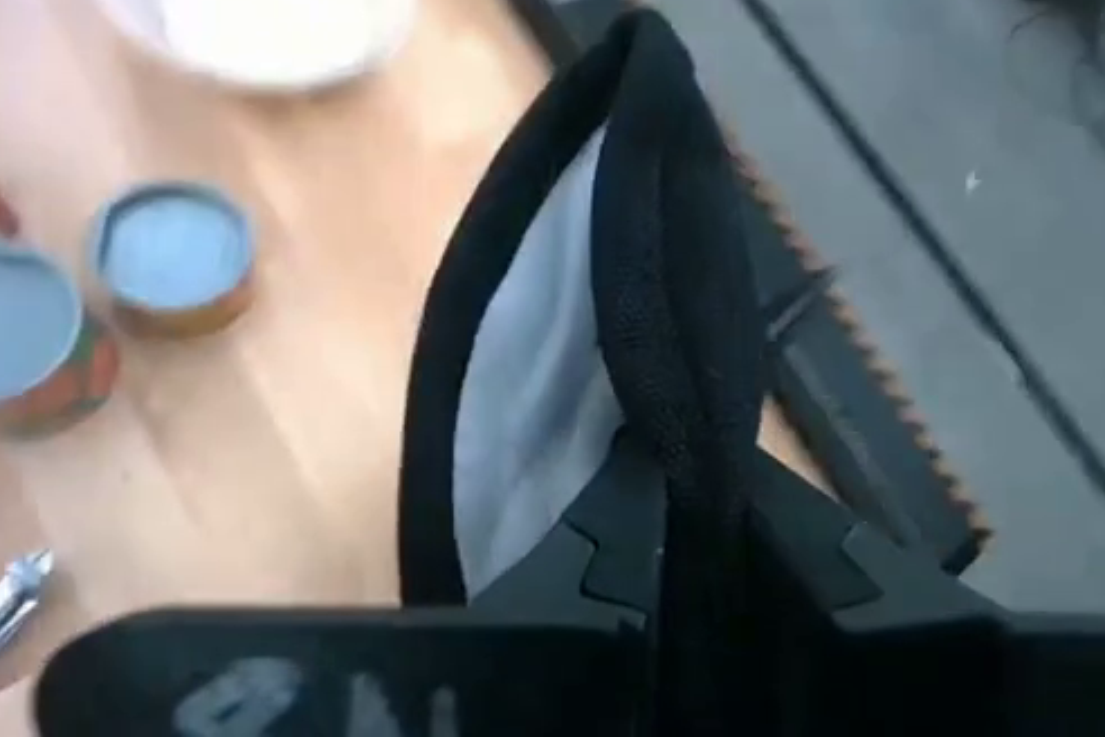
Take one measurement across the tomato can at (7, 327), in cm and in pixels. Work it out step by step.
True span ≈ 7.4 cm
Edges: (7, 243), (7, 434)
Span in the image = 434 − 243 = 191 px
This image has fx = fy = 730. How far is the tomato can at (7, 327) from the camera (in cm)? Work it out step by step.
Depth = focal length × true span ÷ span in the image = 730 × 7.4 ÷ 191 = 28.3 cm
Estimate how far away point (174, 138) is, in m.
0.369
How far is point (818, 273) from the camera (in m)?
0.457
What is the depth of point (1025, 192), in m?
2.133
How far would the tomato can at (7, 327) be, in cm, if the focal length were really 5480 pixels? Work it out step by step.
Depth = focal length × true span ÷ span in the image = 5480 × 7.4 ÷ 191 = 212.3 cm
